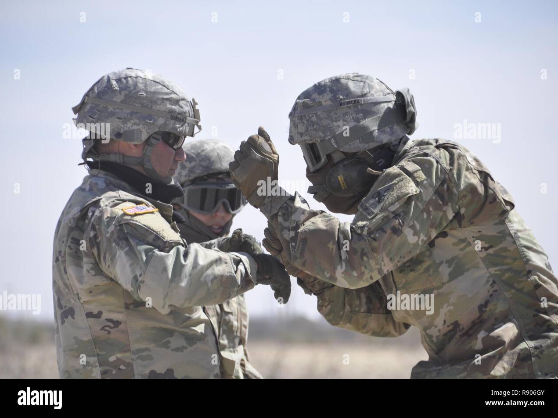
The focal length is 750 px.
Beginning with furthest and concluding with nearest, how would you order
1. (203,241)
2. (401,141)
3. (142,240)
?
(203,241), (401,141), (142,240)

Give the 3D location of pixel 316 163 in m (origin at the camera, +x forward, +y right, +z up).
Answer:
(6.33, 0.32, 0.39)

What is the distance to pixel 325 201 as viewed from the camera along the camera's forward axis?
21.0ft

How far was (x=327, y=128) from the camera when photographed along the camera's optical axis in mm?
6140

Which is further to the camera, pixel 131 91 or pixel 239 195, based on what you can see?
pixel 239 195

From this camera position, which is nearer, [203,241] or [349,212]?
[349,212]

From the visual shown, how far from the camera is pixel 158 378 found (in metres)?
5.54

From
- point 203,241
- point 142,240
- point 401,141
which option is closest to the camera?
point 142,240

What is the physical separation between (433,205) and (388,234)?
411mm

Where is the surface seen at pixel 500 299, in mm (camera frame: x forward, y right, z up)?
(5531, 1644, -671)

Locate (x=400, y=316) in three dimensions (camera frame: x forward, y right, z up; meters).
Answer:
(6.11, 1.00, -0.88)

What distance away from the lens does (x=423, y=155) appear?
5.66 metres

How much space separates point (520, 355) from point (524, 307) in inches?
14.5

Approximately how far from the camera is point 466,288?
18.4 feet

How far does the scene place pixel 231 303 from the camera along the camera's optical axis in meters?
7.16

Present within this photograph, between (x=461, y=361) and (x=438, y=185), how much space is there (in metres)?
1.32

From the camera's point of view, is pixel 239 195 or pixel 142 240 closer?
pixel 142 240

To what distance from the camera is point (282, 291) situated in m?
6.02

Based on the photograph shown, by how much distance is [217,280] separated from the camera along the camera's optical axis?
5.28m

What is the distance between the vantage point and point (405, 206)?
215 inches

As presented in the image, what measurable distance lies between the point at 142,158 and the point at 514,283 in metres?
3.03

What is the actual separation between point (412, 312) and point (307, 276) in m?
1.01

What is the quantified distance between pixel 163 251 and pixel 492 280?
2438 mm
